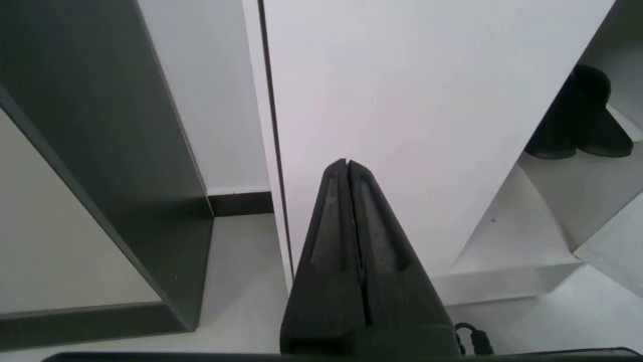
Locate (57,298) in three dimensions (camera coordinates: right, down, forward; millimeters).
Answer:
(-339, 145, 421)

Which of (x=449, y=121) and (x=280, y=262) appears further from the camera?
(x=280, y=262)

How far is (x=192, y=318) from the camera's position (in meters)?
0.54

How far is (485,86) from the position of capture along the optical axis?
10.04 inches

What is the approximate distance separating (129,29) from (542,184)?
2.260ft

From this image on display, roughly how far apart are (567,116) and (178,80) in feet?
1.77

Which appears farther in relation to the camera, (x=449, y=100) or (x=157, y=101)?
(x=157, y=101)

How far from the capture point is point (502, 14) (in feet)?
0.71

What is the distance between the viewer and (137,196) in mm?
387

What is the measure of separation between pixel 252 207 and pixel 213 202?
0.268 ft

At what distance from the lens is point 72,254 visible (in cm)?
35.8

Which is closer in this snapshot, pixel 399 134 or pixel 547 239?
pixel 399 134

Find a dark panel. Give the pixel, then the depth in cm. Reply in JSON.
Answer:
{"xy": [111, 161], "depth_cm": 33.9}

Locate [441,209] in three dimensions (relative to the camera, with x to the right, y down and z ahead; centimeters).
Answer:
(13.7, 2.7, 36.9)

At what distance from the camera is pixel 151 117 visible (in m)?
0.44

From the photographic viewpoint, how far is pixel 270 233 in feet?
2.26

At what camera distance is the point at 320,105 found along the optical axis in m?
0.25

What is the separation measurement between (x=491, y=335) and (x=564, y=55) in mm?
504

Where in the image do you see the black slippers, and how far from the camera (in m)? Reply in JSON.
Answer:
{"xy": [581, 126], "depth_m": 0.399}
